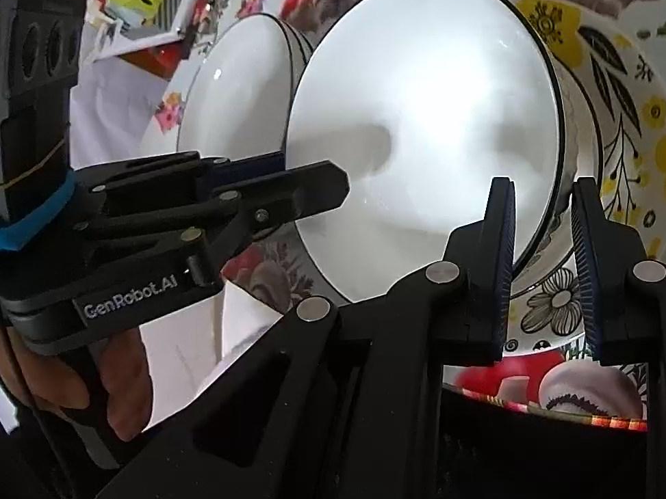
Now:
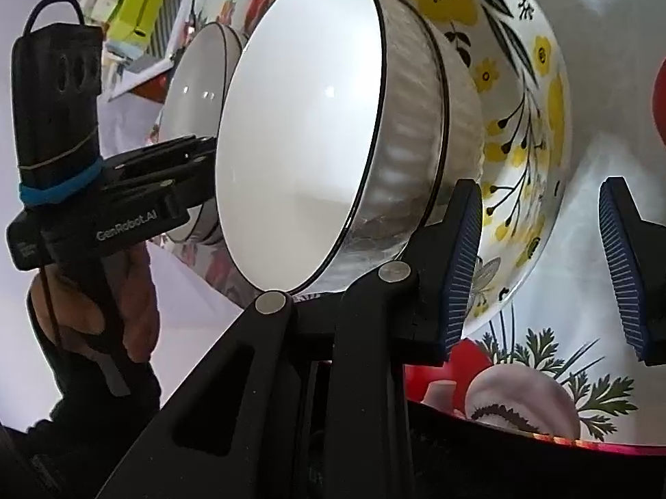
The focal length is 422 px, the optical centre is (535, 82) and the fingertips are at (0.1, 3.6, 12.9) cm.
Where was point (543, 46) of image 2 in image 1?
[658, 105]
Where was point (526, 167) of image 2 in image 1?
[616, 194]
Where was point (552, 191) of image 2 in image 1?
out of view
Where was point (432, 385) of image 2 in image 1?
[505, 381]
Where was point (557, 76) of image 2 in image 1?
out of view
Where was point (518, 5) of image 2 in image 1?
[636, 66]
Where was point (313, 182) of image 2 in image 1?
[412, 215]
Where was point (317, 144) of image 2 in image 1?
[415, 174]
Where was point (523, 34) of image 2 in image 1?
[635, 90]
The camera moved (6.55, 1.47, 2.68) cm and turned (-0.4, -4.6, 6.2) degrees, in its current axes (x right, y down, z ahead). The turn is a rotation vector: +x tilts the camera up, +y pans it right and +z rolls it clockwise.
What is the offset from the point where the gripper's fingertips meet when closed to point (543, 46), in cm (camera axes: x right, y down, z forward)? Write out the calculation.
Same point in image 1: (658, 105)
Lens distortion: small
With the camera's turn undone = (658, 105) rotated by (0.4, 4.6, -6.2) degrees = (697, 87)
Parallax in x = 697 − 543 = 154 px
Pixels from centre = 697 − 535 = 162 px
Depth = (focal length × move right − pixels from centre × move ahead) ÷ parallax = (422 × 6.55 − 162 × 2.68) ÷ 154 = (2764.1 − 434.16) ÷ 154 = 2329.94 ÷ 154 = 15.1 cm
Right of the camera = (x − centre x) × depth ÷ focal length = (543 − 535) × 15.1 ÷ 422 = 0.3 cm
Down from the camera = (y − centre y) × depth ÷ focal length = (46 − 82) × 15.1 ÷ 422 = -1.3 cm
From the fingertips = (right, down, depth) − fingertips = (0.3, -1.3, 15.1) − (0.1, 3.6, 12.9) = (0.2, -4.9, 2.2) cm
Would the fingertips close on that exact spot? no
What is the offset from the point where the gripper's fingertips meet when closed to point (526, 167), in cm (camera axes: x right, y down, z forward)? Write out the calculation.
Same point in image 1: (616, 194)
Lens distortion: small
With the camera's turn undone = (616, 194) rotated by (0.4, 4.6, -6.2) degrees = (663, 182)
Parallax in x = 663 − 526 = 137 px
Pixels from centre = 663 − 535 = 128 px
Depth = (focal length × move right − pixels from centre × move ahead) ÷ parallax = (422 × 6.55 − 128 × 2.68) ÷ 137 = (2764.1 − 343.04) ÷ 137 = 2421.06 ÷ 137 = 17.7 cm
Right of the camera = (x − centre x) × depth ÷ focal length = (526 − 535) × 17.7 ÷ 422 = -0.4 cm
Down from the camera = (y − centre y) × depth ÷ focal length = (167 − 82) × 17.7 ÷ 422 = 3.6 cm
From the fingertips = (right, down, depth) − fingertips = (-0.4, 3.6, 17.7) − (0.1, 3.6, 12.9) = (-0.5, 0.0, 4.8) cm
Would the fingertips close on that exact spot? no
